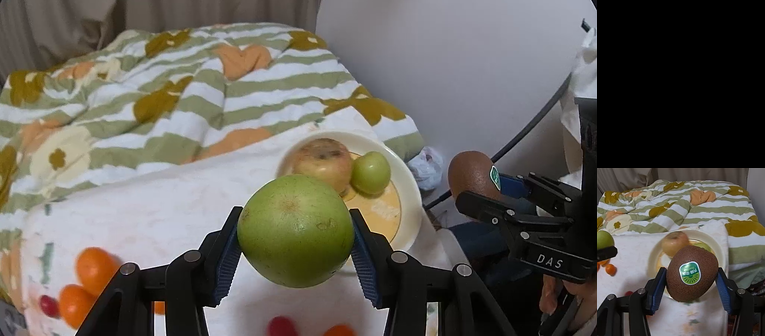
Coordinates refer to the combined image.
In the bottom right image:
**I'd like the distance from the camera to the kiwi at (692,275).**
Maybe 9.2cm.

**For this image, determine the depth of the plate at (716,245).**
27.7cm or so.

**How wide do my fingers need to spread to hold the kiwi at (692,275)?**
About 4.6cm.

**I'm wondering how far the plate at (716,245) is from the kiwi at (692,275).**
19.8cm or so.

